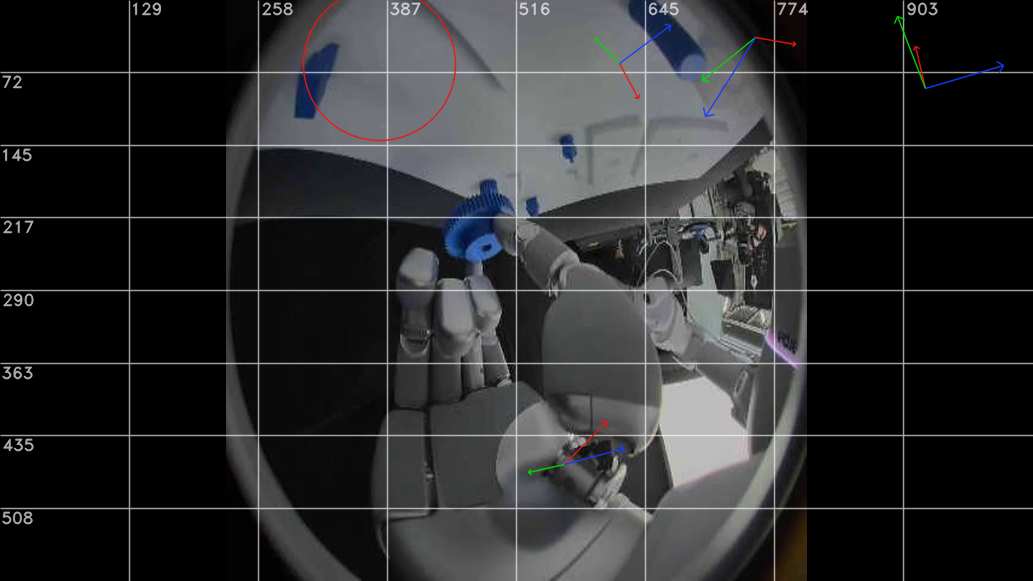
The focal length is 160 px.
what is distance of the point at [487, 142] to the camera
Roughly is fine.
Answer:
Roughly 12 cm.
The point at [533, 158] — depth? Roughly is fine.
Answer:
Roughly 15 cm.
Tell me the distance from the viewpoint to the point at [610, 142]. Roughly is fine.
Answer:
Roughly 12 cm.
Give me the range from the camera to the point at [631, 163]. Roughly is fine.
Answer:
Roughly 15 cm.
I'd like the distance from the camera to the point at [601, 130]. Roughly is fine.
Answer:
Roughly 11 cm.
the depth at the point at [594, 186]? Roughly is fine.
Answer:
Roughly 22 cm.
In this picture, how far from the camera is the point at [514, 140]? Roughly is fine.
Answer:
Roughly 12 cm.
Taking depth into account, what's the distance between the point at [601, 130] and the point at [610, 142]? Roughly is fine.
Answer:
Roughly 2 cm.
